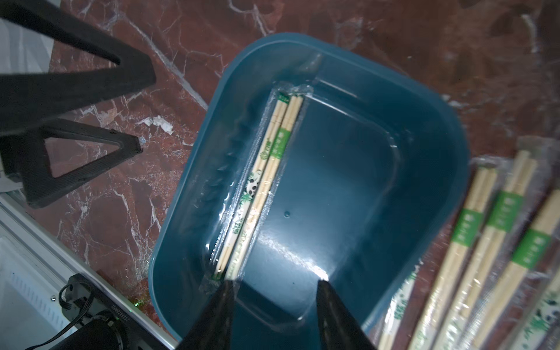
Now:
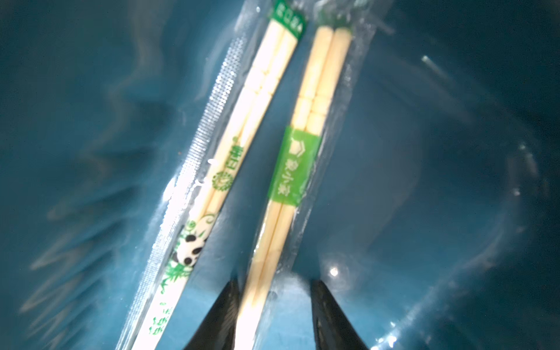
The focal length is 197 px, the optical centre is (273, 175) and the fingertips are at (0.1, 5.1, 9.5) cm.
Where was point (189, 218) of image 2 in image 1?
[251, 171]
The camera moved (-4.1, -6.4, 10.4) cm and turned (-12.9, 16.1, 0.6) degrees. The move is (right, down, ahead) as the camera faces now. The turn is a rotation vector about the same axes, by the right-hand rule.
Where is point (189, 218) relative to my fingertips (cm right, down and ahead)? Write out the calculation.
Same point in image 1: (251, 171)
Lens distortion: small
Corrected for the turn = (251, 171) rotated by (12.9, -16.1, -0.6) degrees = (189, 124)
Parallax in y = 124 - 218 = -94 px
Pixels from centre = 124 - 175 = -51 px
Depth = (focal length * move down - pixels from centre * move ahead) / parallax = (197 * (-6.4) - (-51) * 10.4) / (-94) = (-1260.8 - (-530.4)) / (-94) = -730.4 / (-94) = 7.8 cm
Right of the camera = (x - centre x) * depth / focal length = (189 - 273) * 7.8 / 197 = -3.3 cm
Down from the camera = (y - centre y) * depth / focal length = (218 - 175) * 7.8 / 197 = 1.7 cm
From the fingertips = (right, down, depth) - fingertips = (-3.3, 1.7, 7.8) - (0.1, 5.1, 9.5) = (-3.4, -3.4, -1.7) cm
Would closing now pinch that exact spot? no
